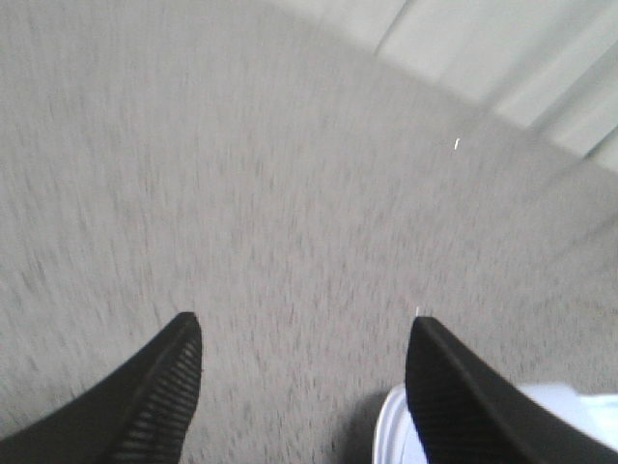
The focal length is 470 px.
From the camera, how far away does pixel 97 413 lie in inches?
2.80

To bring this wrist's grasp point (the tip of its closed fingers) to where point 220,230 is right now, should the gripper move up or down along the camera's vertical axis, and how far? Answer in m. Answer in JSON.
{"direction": "up", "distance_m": 0.023}

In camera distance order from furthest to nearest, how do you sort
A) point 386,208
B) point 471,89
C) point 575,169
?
point 575,169
point 471,89
point 386,208

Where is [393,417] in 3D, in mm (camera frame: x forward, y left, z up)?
(213, -37, -91)

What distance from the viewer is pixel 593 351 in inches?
15.40

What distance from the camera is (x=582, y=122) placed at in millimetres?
649

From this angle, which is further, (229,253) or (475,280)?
(475,280)

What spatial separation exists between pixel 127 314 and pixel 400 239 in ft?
0.67

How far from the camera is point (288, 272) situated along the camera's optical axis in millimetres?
273

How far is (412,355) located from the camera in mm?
111

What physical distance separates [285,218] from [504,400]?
22.6 cm

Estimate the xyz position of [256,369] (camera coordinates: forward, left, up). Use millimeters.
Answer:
(226, 25, -74)

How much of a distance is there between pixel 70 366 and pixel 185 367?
0.12m

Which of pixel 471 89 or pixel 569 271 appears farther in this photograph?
pixel 471 89

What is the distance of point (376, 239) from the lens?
0.34 metres

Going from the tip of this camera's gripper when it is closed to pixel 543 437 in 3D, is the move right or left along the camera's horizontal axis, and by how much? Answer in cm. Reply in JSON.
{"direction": "right", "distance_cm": 3.4}

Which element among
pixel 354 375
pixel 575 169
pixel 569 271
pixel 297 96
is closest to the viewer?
pixel 354 375

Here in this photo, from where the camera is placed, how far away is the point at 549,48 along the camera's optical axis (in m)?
0.56

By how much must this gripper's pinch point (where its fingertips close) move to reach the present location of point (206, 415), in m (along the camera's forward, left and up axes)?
(0.086, 0.043, -0.052)

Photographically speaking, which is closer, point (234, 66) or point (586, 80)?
point (234, 66)

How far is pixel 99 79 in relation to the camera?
11.32 inches

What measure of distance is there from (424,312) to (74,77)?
258mm

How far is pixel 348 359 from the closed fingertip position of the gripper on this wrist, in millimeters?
150

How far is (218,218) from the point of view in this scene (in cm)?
27.1

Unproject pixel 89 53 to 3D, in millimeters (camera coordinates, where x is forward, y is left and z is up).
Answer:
(296, 136, 98)

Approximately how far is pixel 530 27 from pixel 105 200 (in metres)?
0.52

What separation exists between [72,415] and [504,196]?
1.573ft
